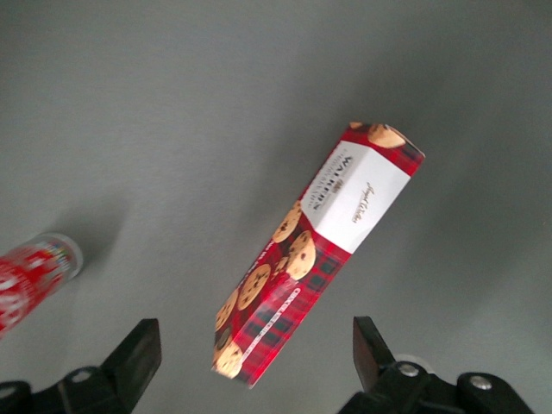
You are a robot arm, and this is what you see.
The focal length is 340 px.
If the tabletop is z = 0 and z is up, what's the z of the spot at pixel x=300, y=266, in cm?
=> 8.7
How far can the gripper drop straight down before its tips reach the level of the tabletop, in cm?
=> 16.9
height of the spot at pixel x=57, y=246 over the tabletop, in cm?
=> 2.2
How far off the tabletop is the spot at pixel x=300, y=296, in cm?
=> 8.8
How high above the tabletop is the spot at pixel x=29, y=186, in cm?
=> 0.0
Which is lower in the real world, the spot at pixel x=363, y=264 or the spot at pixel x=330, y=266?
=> spot at pixel x=363, y=264
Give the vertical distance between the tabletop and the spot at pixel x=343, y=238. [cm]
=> 8.7
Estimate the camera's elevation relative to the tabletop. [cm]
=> 31.5
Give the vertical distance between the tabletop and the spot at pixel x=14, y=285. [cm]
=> 8.7
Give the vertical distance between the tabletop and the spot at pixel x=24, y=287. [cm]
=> 8.0
